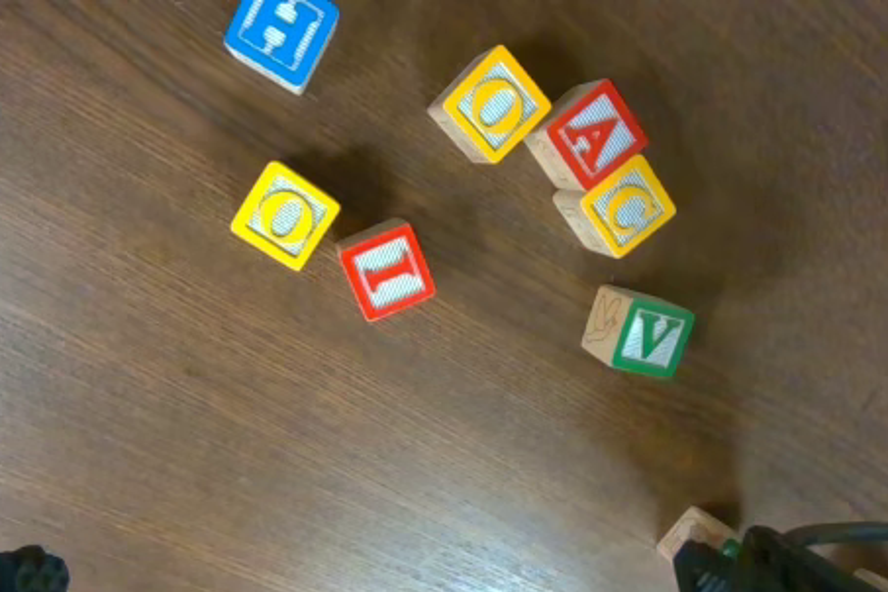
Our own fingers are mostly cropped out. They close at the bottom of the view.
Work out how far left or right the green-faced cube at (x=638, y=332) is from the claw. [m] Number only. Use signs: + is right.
0.11
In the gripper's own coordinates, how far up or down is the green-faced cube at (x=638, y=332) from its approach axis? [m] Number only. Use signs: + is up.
-0.04
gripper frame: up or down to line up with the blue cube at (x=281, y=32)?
up
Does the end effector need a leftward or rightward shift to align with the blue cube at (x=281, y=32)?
left
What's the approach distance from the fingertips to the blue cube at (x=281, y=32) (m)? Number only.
0.17
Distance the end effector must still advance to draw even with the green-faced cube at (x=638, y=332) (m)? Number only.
0.17
